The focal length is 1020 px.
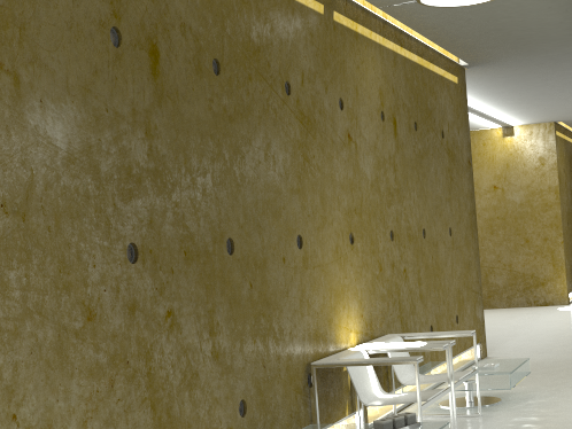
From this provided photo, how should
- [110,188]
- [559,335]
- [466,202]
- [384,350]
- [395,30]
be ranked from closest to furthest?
1. [110,188]
2. [384,350]
3. [395,30]
4. [466,202]
5. [559,335]

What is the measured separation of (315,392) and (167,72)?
2.40 meters

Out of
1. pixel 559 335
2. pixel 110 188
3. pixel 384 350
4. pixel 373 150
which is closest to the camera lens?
pixel 110 188

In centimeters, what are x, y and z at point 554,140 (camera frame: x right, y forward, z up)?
(478, 1785, 133)

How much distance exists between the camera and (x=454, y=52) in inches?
411

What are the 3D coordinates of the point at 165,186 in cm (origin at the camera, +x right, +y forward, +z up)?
(-59, 511, 14)

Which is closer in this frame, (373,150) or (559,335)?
(373,150)

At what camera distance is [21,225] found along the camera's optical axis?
4.07m

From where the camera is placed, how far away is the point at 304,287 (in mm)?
6634

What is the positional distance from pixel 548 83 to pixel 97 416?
32.7 ft

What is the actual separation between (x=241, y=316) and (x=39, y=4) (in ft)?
7.13

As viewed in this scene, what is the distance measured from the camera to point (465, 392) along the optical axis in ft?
27.6

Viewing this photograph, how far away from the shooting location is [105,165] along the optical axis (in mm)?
4642

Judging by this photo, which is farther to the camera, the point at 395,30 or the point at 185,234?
the point at 395,30

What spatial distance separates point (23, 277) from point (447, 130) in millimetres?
7079

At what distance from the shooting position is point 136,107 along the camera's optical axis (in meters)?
4.92

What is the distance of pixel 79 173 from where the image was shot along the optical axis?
14.6ft

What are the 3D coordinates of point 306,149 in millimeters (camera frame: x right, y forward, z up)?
(137, 6852, 434)

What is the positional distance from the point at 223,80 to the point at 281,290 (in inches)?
53.4

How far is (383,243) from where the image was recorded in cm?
822

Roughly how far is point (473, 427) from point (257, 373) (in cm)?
220

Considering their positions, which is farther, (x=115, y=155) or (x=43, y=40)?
(x=115, y=155)

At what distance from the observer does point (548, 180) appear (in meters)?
17.9
